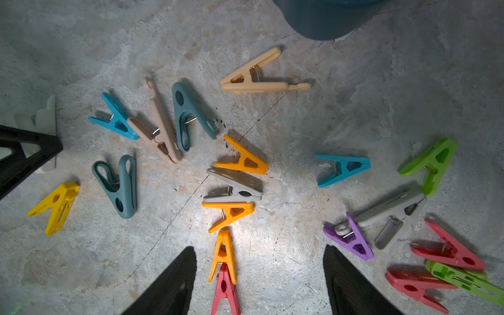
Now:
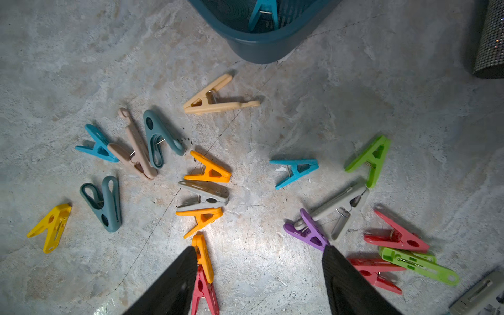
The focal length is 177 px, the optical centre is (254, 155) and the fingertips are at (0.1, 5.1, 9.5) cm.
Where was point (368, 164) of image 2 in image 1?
[426, 169]
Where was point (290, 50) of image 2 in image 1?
[352, 29]
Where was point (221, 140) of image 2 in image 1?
[260, 126]
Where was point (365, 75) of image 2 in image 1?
[435, 67]
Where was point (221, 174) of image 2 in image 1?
[257, 164]
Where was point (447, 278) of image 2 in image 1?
out of view
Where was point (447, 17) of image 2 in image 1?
out of view
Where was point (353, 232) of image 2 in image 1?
[399, 242]
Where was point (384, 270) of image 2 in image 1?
[432, 286]
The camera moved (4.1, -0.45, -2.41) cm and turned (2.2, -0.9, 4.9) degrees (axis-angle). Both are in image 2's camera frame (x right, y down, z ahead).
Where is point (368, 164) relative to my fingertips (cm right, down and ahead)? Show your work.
In image 1: (426, 169)
Lens distortion: small
Without the rotation = (426, 169) rotated by (-2.2, 0.9, -4.9) degrees = (433, 161)
Disparity in x = 433 - 368 = 65 px
Pixels from centre = 433 - 254 = 179 px
Depth = (focal length * move right - pixels from centre * move ahead) / disparity = (177 * 4.1 - 179 * (-2.41)) / 65 = (725.7 - (-431.39)) / 65 = 1157.09 / 65 = 17.8 cm
Right of the camera = (x - centre x) * depth / focal length = (368 - 254) * 17.8 / 177 = 11.5 cm
Down from the camera = (y - centre y) * depth / focal length = (164 - 155) * 17.8 / 177 = 0.9 cm
Offset = (right, down, depth) - fingertips = (11.5, 0.9, 17.8) - (0.1, 5.1, 9.5) = (11.4, -4.2, 8.3) cm
Between the fingers? no
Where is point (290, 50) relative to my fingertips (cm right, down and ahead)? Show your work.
In image 1: (352, 29)
Lens distortion: small
Without the rotation = (352, 29) rotated by (-2.2, 0.9, -4.9) degrees = (342, 30)
Disparity in x = 342 - 290 = 52 px
Pixels from centre = 342 - 254 = 88 px
Depth = (focal length * move right - pixels from centre * move ahead) / disparity = (177 * 4.1 - 88 * (-2.41)) / 52 = (725.7 - (-212.08)) / 52 = 937.78 / 52 = 18.0 cm
Right of the camera ~ 3.7 cm
Down from the camera ~ -10.0 cm
Offset = (right, down, depth) - fingertips = (3.7, -10.0, 18.0) - (0.1, 5.1, 9.5) = (3.6, -15.1, 8.5) cm
Between the fingers? no
